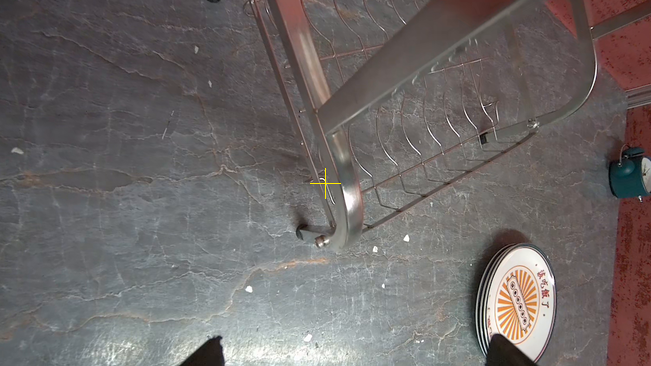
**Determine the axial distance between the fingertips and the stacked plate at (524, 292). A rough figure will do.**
25 cm

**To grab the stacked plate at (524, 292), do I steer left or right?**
right

